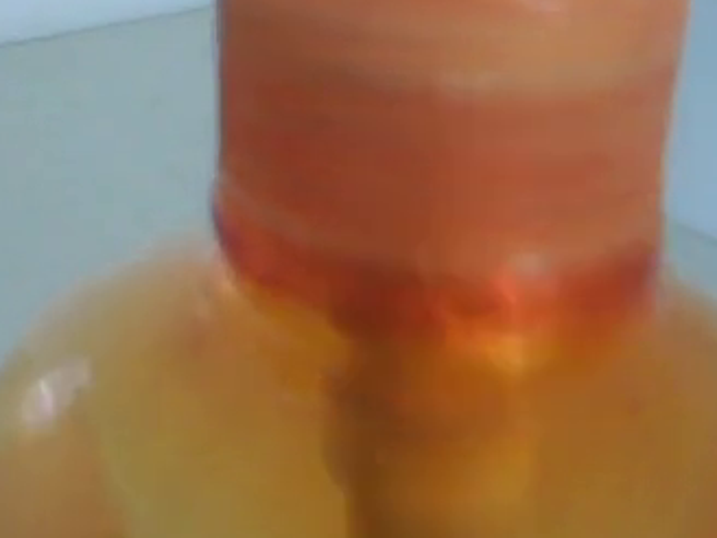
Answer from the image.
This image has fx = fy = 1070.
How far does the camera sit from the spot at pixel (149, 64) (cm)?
Its depth is about 74.8 cm.
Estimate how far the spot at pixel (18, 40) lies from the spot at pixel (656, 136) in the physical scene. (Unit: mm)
Estimated: 418 mm.
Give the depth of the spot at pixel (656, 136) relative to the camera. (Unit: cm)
58.4 cm or so.
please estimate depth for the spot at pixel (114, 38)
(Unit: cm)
78.3 cm or so.
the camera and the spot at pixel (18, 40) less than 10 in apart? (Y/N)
N
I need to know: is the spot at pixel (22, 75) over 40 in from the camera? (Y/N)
N
